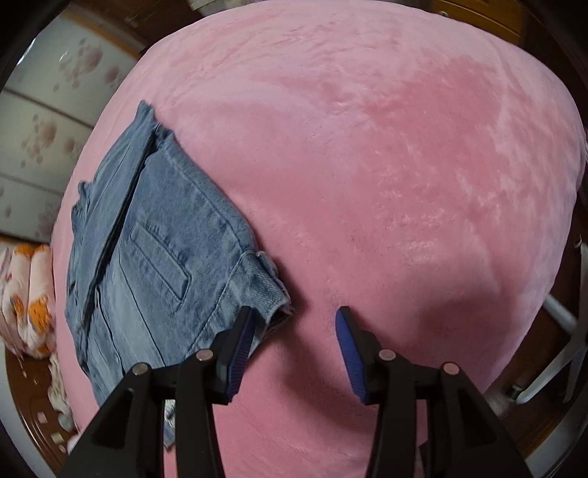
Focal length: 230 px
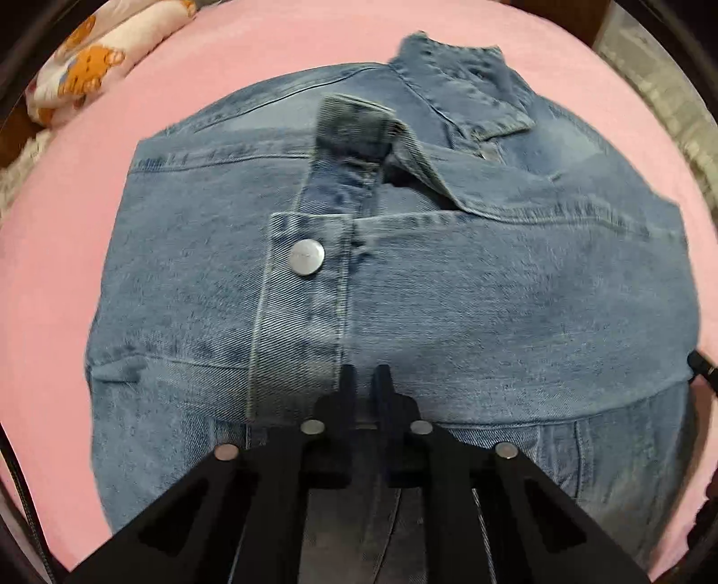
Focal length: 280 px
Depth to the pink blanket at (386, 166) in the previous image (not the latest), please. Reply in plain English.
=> Estimated at 12.7 centimetres.
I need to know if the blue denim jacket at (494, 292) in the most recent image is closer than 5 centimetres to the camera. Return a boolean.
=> false
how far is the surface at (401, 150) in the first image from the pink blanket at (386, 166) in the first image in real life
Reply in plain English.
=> Estimated: 1.7 centimetres.
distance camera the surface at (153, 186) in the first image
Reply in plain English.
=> It's about 22.0 centimetres away.
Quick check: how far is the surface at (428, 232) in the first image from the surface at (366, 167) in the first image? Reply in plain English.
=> ~5.6 centimetres
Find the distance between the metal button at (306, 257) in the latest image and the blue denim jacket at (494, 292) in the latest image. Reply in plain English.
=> 9.3 centimetres
